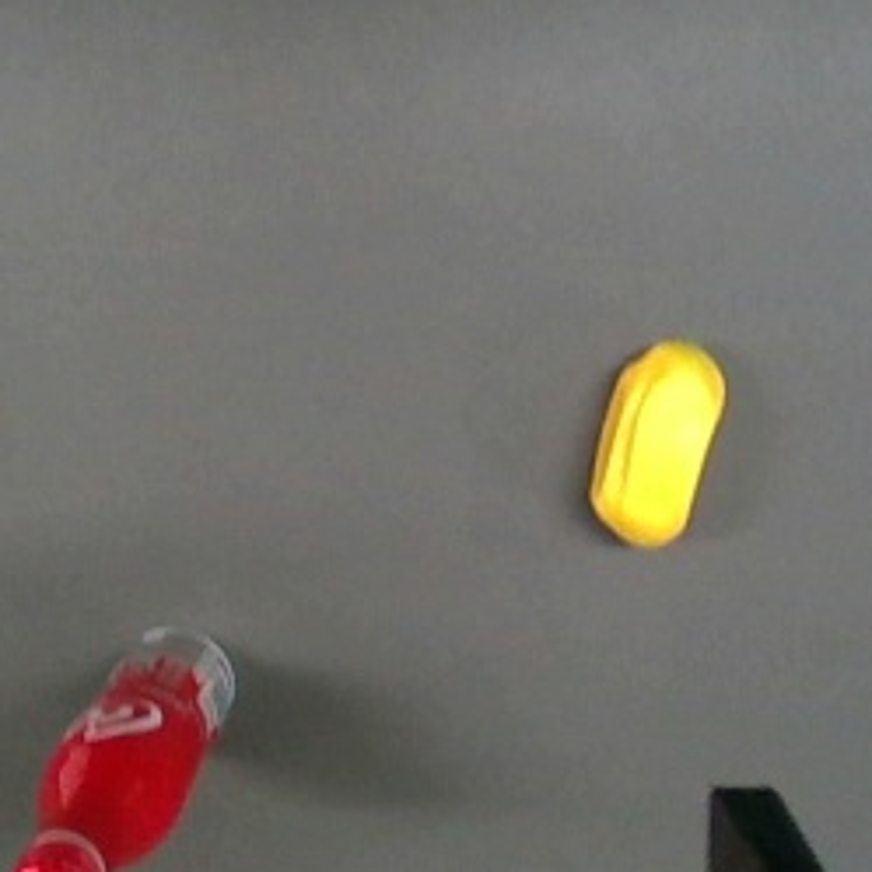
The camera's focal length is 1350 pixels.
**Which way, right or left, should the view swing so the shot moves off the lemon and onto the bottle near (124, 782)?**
left

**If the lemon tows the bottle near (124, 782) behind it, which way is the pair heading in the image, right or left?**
right

